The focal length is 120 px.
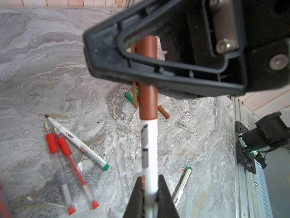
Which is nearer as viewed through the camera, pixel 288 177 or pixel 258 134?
pixel 258 134

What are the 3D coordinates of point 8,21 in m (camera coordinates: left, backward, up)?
(0.296, -0.283, 0.178)

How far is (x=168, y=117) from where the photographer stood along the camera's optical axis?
327mm

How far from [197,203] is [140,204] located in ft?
0.807

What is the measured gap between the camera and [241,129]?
0.464 meters

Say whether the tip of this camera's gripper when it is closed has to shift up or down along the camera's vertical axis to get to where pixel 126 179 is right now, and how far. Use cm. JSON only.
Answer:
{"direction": "down", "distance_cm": 6.3}

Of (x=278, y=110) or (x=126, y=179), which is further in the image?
(x=278, y=110)

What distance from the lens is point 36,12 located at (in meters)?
0.333

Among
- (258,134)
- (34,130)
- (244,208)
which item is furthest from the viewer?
(258,134)

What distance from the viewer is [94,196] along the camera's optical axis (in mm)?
181

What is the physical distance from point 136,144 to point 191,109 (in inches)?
9.25

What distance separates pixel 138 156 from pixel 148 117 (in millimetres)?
192

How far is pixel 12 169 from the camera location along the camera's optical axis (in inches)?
6.50

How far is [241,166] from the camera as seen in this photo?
36.3 cm

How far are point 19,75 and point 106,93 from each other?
0.495ft

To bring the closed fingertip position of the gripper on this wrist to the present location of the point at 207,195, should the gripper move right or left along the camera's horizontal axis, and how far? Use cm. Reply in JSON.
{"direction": "right", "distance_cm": 13.4}

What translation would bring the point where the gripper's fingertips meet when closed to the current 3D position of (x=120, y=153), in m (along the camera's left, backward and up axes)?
(0.050, -0.138, -0.026)

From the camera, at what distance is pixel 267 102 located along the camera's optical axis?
0.584 meters

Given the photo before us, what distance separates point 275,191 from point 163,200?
547 mm

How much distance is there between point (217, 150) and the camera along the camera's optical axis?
0.353 metres

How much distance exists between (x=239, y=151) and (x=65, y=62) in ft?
1.806

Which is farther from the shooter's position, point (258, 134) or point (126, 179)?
point (258, 134)

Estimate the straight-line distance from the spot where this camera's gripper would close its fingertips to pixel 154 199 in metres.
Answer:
0.022

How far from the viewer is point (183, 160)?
28.3 cm

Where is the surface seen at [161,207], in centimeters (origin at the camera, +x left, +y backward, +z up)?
(-0.9, -6.5, -5.0)

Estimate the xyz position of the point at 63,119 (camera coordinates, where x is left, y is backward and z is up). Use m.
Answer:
(0.144, -0.224, -0.017)

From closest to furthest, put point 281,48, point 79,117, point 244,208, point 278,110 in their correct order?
point 281,48
point 79,117
point 244,208
point 278,110
